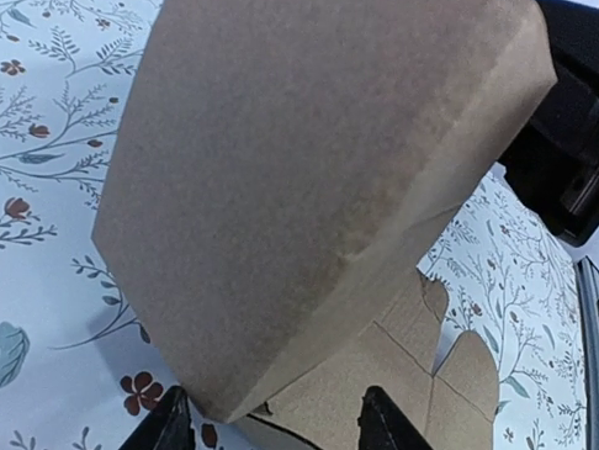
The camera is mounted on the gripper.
In the wrist view, how should the gripper be shifted to sit in line with the plain brown cardboard paper box at (345, 63)? Use a full sentence.
To point right at the plain brown cardboard paper box at (345, 63), I need to shift 0.4 inches to the right and 3.1 inches up.
Camera-to-plain brown cardboard paper box at (345, 63) range? Use a full sentence.
Seen from the camera, the plain brown cardboard paper box at (345, 63) lies at a depth of 2.4 inches.
